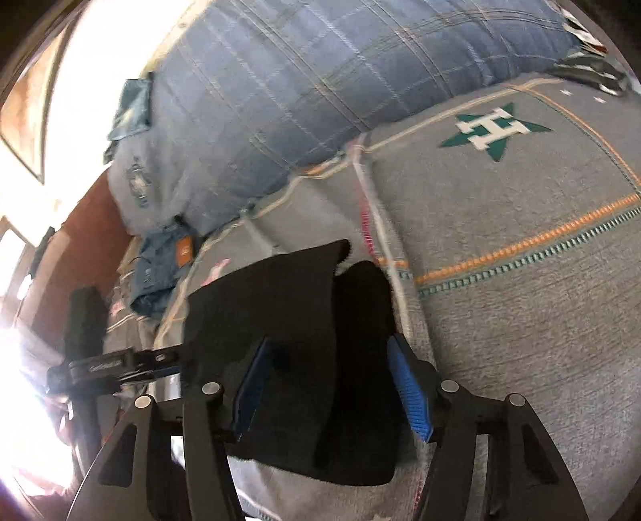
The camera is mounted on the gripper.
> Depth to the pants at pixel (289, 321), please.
About 137 mm
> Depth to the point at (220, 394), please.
About 72 mm
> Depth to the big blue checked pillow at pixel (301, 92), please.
About 317 mm
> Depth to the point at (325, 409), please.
About 107 mm
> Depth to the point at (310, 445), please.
About 102 mm
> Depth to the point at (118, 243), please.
About 682 mm
